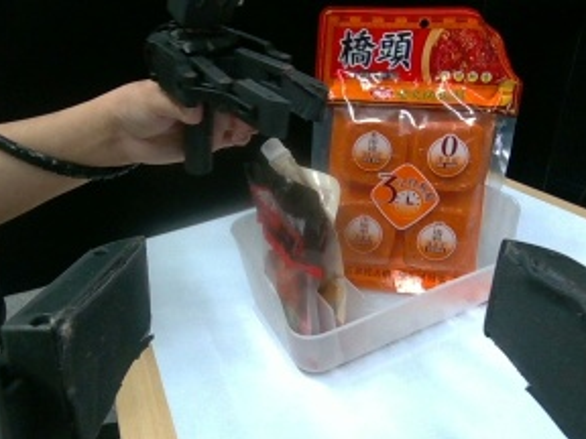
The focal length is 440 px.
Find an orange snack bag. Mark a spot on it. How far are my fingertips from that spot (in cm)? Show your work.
Where the fingertips would meet: at (308, 269), depth ≈ 11.2 cm
Orange snack bag: at (414, 133), depth ≈ 40.5 cm
Forward = object depth - fingertip depth = 40.5 - 11.2 = 29.3 cm
Right of the fingertips ≈ 12.0 cm
Down from the fingertips ≈ -10.8 cm
Straight-line distance = √(forward² + right² + down²) = √(29.3² + 12.0² + (-10.8)²) = 33.5 cm
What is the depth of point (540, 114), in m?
1.384
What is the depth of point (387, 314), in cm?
35.0
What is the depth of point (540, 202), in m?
0.555
